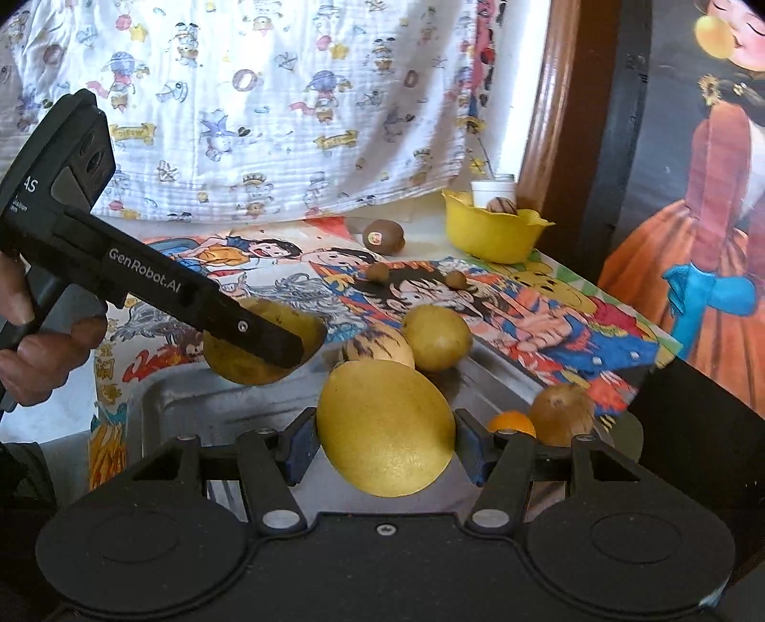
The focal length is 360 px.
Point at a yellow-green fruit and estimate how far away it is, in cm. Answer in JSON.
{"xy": [383, 422], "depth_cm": 11.4}
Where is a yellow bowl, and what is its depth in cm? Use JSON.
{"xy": [500, 238], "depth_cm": 56.7}
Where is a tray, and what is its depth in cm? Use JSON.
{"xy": [184, 398], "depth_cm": 21.6}
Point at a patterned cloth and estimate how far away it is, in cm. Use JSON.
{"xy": [269, 111], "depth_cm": 41.0}
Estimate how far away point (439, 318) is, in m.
0.279
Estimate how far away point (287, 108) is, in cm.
42.2
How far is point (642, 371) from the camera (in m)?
0.313
